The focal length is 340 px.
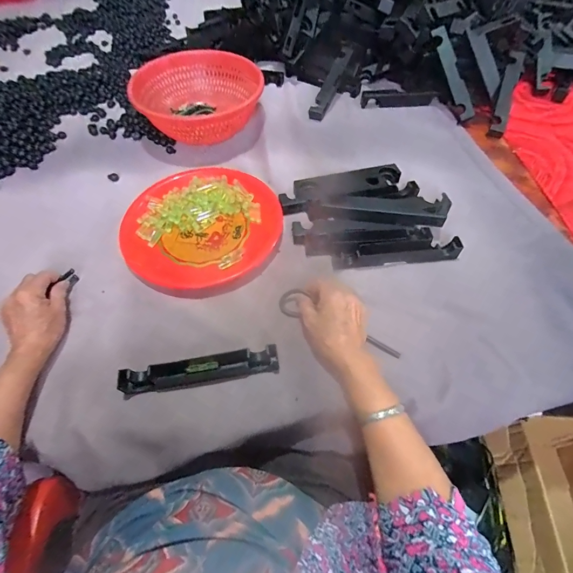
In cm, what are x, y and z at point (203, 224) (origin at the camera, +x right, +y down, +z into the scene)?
(-14.2, -10.6, 58.2)

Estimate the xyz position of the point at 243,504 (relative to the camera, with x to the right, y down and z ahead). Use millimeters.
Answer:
(-46, 229, 359)

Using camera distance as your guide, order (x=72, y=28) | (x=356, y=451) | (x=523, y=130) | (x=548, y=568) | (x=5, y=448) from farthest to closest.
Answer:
(x=72, y=28), (x=523, y=130), (x=548, y=568), (x=356, y=451), (x=5, y=448)

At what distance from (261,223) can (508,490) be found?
2.375 feet

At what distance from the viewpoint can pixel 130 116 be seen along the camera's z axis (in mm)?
767

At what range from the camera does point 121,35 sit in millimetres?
1067

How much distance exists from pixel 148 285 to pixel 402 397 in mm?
385

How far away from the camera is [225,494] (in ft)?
1.207

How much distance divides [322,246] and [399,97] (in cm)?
50.4

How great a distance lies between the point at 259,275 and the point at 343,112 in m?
0.484

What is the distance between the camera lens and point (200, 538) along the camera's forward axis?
311mm

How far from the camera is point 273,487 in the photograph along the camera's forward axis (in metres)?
0.404

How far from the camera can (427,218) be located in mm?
545

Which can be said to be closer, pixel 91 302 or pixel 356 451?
pixel 356 451

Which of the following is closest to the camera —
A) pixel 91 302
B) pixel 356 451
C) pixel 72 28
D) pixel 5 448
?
pixel 5 448

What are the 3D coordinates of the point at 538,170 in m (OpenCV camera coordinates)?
(0.479, -0.221, 0.649)

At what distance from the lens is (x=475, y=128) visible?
0.724m

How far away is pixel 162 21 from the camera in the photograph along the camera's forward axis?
113.0 cm

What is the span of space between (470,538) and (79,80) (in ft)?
3.731

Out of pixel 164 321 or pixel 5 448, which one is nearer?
pixel 5 448

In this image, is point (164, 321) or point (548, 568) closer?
point (164, 321)

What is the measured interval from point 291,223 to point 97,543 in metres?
0.484

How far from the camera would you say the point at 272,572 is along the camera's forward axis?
27.5 centimetres
